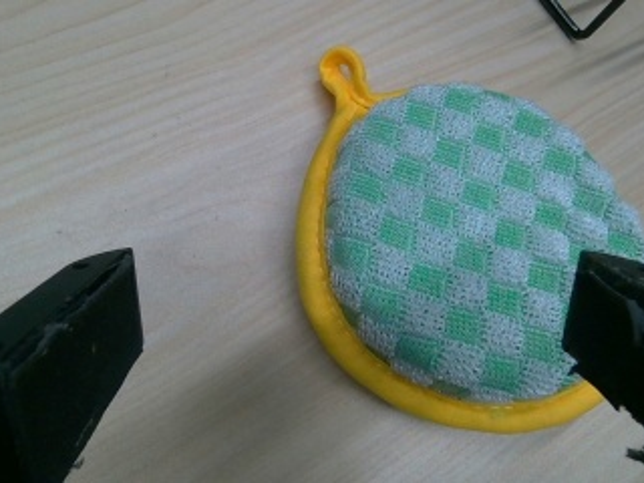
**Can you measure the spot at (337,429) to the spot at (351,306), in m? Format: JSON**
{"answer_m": 0.042}

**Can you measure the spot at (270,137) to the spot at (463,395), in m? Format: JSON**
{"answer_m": 0.113}

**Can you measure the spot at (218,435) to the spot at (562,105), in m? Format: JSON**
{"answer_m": 0.196}

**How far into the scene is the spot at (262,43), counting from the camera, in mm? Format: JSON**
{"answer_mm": 182}

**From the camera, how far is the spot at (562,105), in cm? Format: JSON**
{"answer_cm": 19.8}

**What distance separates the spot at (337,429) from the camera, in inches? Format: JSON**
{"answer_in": 5.5}

